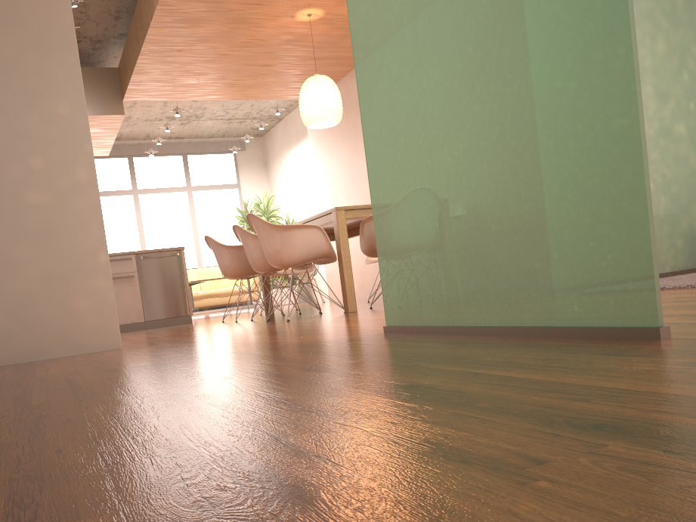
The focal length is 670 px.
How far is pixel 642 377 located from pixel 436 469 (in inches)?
21.7

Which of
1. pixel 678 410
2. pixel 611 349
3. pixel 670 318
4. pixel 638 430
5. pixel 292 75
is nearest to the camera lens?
pixel 638 430

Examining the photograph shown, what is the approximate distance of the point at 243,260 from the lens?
6.35 meters

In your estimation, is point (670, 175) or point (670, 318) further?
point (670, 175)

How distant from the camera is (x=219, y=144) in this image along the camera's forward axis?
13.3m

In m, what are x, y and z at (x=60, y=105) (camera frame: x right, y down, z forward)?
(-1.72, -0.92, 4.05)

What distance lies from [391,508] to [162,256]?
7356mm

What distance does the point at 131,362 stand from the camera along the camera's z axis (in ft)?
9.29

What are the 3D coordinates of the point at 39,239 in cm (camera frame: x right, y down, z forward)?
(-182, -13, 392)

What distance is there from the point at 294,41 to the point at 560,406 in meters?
6.79

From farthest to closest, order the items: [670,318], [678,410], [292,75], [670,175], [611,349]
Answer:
1. [292,75]
2. [670,175]
3. [670,318]
4. [611,349]
5. [678,410]

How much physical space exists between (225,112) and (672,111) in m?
8.33

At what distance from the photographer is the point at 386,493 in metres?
0.65

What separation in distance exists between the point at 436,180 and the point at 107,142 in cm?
819

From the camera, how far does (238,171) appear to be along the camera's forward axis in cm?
1345

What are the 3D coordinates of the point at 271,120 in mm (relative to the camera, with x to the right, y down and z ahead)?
(-1410, -2570, 12602)

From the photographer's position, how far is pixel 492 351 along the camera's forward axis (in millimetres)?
1675

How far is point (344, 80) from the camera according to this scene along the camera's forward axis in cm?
861

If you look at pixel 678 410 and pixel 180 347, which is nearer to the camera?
pixel 678 410

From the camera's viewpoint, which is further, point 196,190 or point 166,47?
point 196,190

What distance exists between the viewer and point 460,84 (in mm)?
2129

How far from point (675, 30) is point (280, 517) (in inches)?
197

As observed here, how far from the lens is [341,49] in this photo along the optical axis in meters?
7.64
